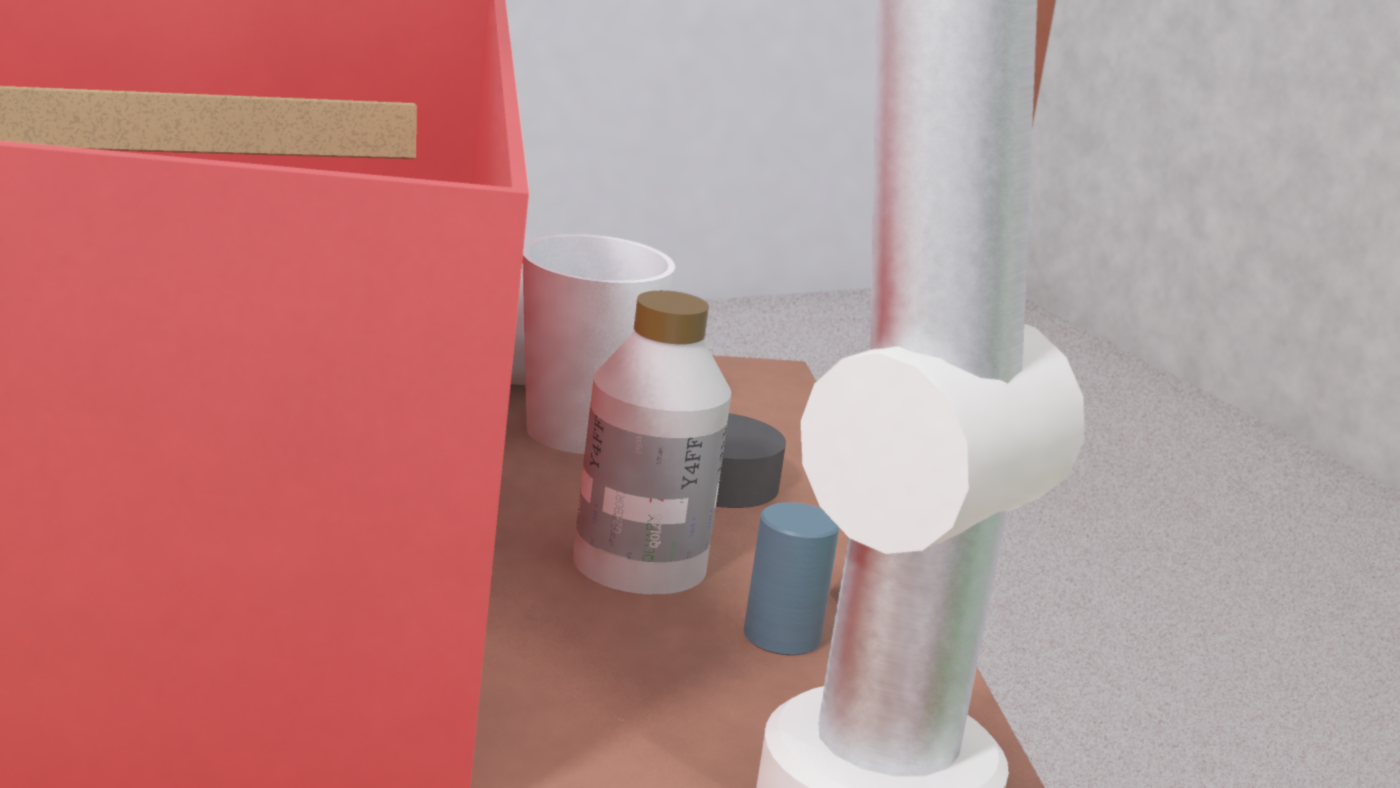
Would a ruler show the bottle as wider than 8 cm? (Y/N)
N

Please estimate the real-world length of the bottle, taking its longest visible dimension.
12.7 cm

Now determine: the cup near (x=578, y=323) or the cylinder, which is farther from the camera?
the cup

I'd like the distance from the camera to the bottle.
84.1 cm

